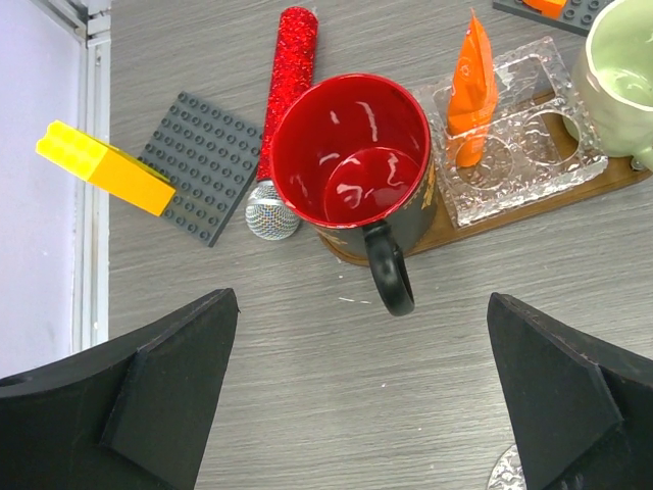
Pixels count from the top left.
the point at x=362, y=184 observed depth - 37.8 cm.
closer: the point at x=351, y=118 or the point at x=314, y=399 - The point at x=351, y=118.
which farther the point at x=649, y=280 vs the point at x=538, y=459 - The point at x=649, y=280.
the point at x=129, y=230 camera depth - 48.0 cm.
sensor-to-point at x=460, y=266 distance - 37.4 cm.
